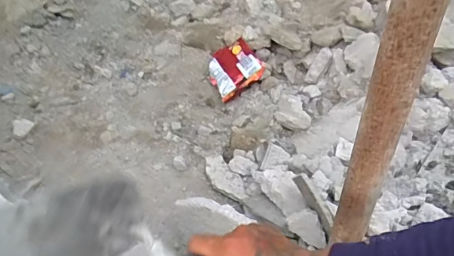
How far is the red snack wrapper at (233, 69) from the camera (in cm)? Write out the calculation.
Endpoints: (211, 83), (254, 54)
Physical size ~ 12.7 cm
Apparent size = sqrt((254 - 211)**2 + (83 - 54)**2) = 52 px
Focal length ~ 430 px
Depth = focal length * physical size / apparent size = 430 * 12.7 / 52 = 105.0 cm
